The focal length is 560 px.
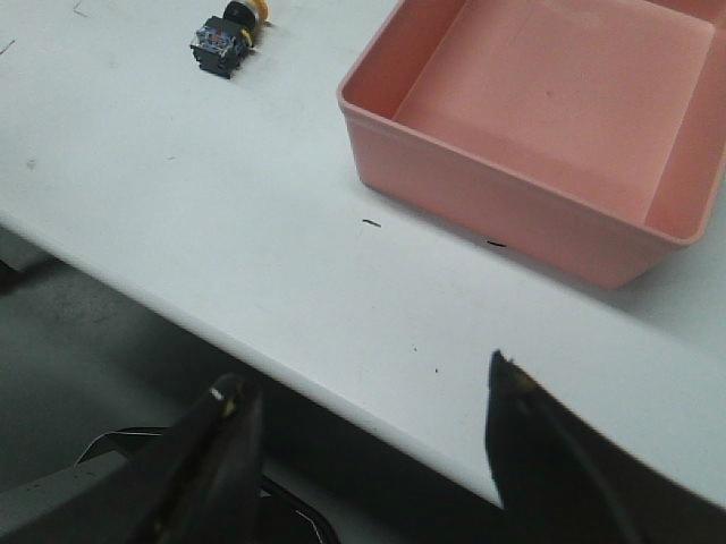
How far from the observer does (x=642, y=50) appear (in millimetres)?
503

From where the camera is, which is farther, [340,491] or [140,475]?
[340,491]

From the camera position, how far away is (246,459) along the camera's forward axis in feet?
0.34

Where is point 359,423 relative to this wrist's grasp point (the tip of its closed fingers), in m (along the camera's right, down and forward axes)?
(-0.003, 0.080, 0.264)

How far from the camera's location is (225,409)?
95 mm

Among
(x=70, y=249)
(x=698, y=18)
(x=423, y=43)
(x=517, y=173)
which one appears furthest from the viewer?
(x=698, y=18)

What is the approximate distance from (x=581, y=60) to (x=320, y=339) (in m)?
0.34

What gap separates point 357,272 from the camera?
0.42 m

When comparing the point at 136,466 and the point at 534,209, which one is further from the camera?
the point at 534,209

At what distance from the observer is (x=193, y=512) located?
0.255 ft

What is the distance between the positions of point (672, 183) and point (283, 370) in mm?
315

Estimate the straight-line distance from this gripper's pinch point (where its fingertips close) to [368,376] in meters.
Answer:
0.28

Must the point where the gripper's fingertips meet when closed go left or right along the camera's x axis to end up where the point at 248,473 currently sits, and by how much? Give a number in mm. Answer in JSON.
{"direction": "left", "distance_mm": 24}

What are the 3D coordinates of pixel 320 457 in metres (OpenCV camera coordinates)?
(-0.079, 0.404, 1.141)

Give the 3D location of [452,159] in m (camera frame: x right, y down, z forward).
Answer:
(0.059, -0.063, 0.354)

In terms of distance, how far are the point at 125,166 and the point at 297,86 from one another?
162mm

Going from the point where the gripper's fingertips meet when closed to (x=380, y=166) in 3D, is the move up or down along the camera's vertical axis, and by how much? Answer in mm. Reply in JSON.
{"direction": "up", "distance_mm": 100}

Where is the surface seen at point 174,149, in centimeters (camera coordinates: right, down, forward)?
(-15.6, -9.3, 47.4)

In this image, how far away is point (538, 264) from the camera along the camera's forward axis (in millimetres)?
421

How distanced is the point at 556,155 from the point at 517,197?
127mm

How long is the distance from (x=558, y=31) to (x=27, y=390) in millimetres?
1219

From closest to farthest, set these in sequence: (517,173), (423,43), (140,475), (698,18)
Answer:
(140,475) → (517,173) → (423,43) → (698,18)

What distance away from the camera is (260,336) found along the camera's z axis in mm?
402

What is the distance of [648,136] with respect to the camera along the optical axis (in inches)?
18.29

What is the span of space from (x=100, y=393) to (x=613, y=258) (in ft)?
3.70

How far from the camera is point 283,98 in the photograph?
0.49 metres

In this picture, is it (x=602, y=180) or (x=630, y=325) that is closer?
(x=630, y=325)
